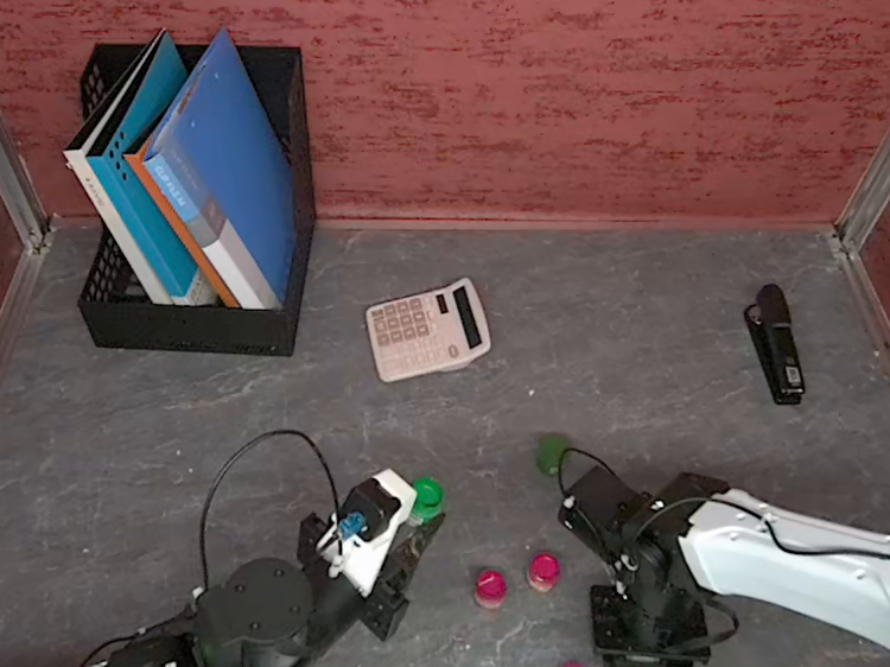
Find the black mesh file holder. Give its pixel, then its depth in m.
(116, 297), 1.137 m
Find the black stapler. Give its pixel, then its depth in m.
(767, 319), 1.097 m
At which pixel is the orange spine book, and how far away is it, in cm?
(139, 162), 87.8 cm
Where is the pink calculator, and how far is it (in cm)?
(444, 328), 108.7 cm
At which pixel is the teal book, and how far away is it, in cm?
(159, 76), 96.4 cm
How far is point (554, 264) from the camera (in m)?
1.199
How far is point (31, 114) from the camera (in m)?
1.123
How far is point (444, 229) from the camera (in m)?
1.231
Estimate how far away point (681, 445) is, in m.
1.010
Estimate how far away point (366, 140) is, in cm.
115.5
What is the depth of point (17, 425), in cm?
102.5
